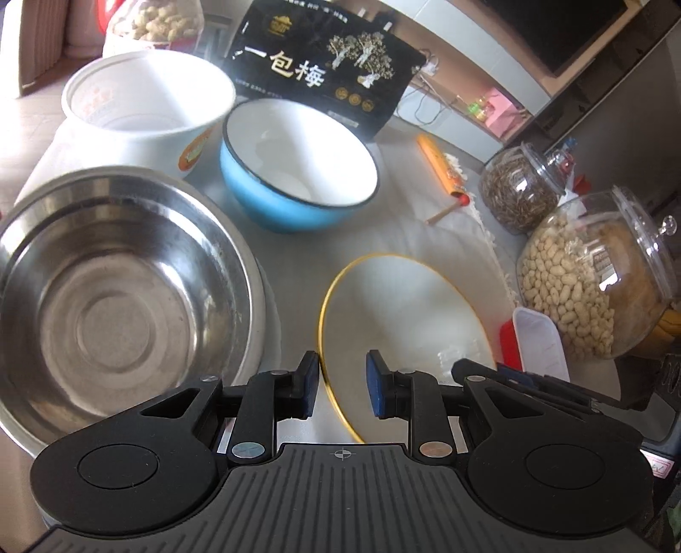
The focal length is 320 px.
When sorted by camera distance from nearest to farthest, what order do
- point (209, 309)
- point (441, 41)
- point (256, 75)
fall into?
point (209, 309) < point (256, 75) < point (441, 41)

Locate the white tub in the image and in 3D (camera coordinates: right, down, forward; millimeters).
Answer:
(144,101), at (-200, -181, 239)

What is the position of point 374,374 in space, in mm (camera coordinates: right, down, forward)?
(12, 35, 114)

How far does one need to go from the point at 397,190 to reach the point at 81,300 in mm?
384

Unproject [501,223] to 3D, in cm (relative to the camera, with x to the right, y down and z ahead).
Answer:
(30.8, -11.1, 55.4)

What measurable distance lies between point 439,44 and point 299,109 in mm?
1906

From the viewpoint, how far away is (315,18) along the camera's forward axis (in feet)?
0.949

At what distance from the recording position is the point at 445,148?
6.004ft

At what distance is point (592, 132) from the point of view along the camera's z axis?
2000mm

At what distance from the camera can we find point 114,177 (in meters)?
0.155

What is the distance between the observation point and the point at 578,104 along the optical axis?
165.1cm

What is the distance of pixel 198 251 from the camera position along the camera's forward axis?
0.194 m

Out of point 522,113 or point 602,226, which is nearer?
point 602,226

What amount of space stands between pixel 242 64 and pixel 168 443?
1.379 ft

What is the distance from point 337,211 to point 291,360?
113mm

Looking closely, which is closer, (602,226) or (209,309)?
(209,309)

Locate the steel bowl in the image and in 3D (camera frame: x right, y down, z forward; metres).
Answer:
(114, 297), at (-0.148, 0.011, 0.169)

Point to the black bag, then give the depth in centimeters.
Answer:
(323, 72), 35.0 centimeters

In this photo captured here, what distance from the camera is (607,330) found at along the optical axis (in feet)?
1.128

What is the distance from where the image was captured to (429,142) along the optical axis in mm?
552
